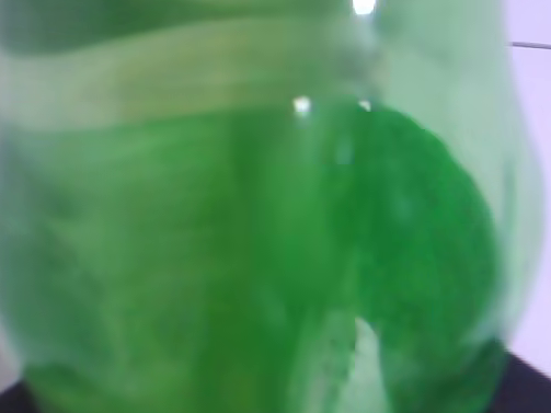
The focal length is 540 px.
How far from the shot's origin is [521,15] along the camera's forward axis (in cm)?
34.0

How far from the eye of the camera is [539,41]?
1.104 ft

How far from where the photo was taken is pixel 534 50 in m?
0.34

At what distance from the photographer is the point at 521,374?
7.7 cm
